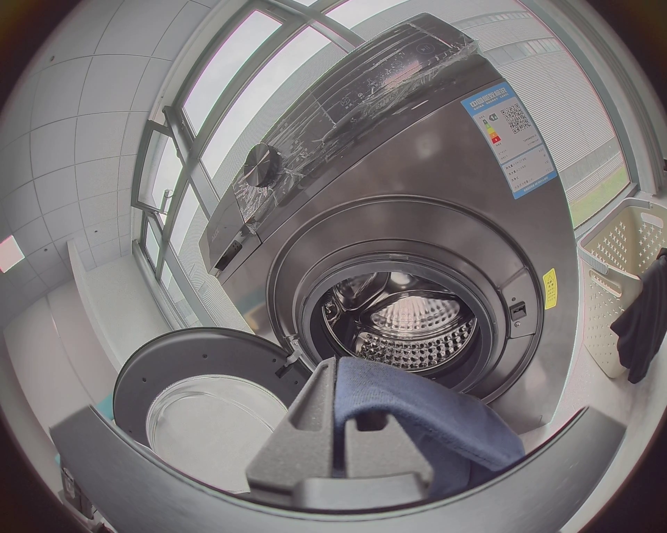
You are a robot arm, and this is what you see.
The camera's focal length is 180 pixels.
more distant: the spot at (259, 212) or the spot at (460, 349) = the spot at (460, 349)
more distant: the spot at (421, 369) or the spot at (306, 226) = the spot at (421, 369)
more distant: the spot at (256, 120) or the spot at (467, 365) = the spot at (256, 120)
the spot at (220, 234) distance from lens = 30.6cm
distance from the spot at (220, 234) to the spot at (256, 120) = 126.0cm
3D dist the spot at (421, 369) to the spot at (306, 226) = 38.8cm
